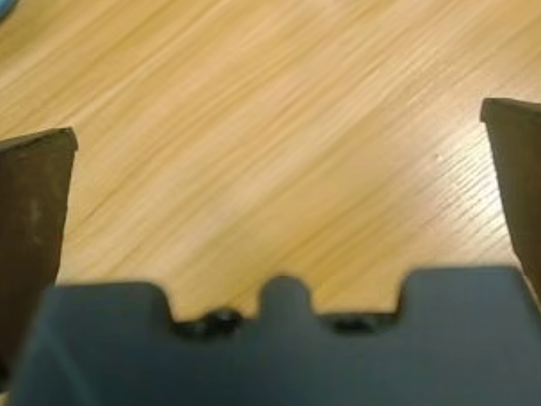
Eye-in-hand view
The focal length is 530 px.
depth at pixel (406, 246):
25 centimeters
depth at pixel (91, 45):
27 centimeters
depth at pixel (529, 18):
26 centimeters
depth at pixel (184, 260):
26 centimeters
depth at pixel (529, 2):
26 centimeters
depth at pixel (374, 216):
25 centimeters
